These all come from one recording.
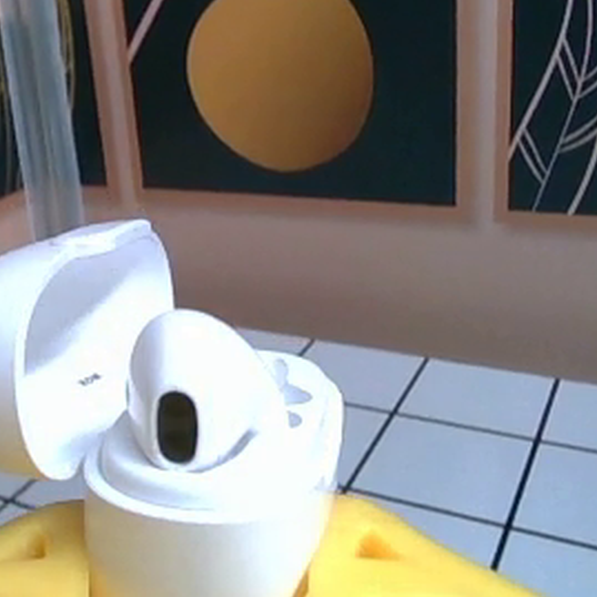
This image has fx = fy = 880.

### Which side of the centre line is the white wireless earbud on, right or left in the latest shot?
left

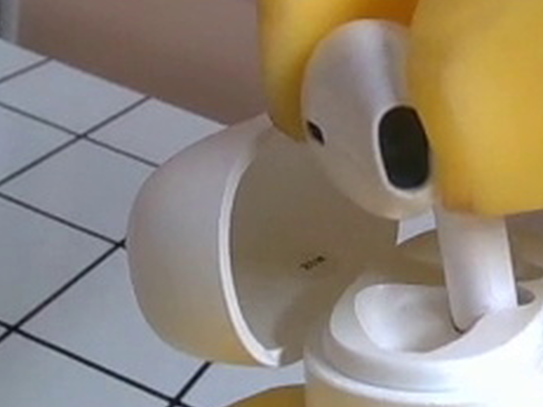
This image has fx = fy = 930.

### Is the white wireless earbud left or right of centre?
right

